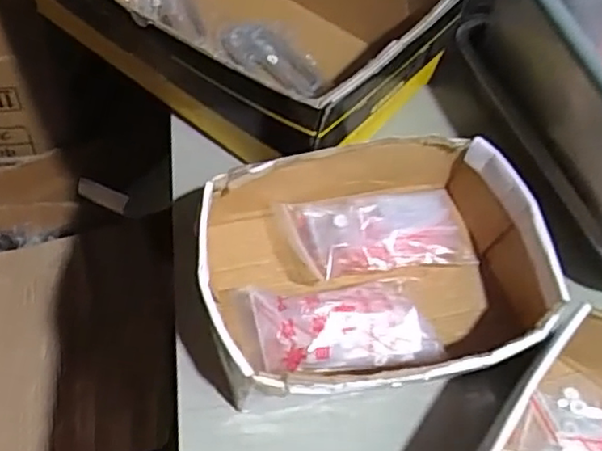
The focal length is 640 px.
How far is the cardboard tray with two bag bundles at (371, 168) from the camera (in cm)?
45.6
